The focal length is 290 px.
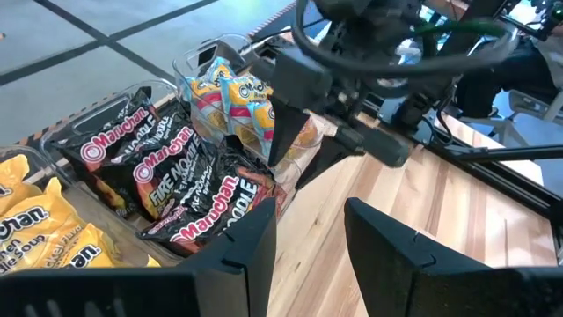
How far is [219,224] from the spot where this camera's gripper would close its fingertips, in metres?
0.194

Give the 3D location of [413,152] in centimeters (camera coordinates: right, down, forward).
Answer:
(29.1, -1.9, 63.7)

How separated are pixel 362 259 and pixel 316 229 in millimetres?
362

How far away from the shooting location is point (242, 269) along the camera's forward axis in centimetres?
5.8

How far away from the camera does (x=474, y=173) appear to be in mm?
637

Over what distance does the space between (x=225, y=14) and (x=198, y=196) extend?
100.45 inches

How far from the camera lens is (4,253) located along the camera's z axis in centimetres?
24.5

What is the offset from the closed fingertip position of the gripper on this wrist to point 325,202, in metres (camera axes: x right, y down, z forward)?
(0.060, 0.050, 0.369)

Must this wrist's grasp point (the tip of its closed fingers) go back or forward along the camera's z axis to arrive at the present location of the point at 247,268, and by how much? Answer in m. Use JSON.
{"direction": "back", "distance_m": 0.049}

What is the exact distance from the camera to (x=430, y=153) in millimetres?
651

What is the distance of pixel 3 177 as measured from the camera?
0.264 meters

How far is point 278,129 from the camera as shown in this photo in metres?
0.307

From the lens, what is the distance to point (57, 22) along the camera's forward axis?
68.86 inches

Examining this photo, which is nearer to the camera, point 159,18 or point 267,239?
point 267,239

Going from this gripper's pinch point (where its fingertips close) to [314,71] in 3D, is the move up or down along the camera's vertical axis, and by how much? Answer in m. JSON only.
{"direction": "up", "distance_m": 0.087}

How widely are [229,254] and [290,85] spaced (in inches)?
7.50

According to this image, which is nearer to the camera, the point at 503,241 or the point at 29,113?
the point at 503,241

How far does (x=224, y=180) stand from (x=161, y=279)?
28.2cm

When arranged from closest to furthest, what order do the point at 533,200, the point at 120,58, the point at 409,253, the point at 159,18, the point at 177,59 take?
the point at 409,253 < the point at 177,59 < the point at 533,200 < the point at 120,58 < the point at 159,18

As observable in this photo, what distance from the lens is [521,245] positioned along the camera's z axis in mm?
541

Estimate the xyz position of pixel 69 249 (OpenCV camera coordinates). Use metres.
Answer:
(-0.201, 0.082, 0.262)

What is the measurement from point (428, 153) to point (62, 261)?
0.671 m

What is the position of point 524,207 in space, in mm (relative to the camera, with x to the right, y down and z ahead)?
(531, 102, 621)

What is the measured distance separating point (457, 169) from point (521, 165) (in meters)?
0.212

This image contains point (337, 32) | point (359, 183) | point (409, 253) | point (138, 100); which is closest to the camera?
point (409, 253)

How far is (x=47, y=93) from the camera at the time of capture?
1399mm

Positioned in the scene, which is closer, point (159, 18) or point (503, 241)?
point (503, 241)
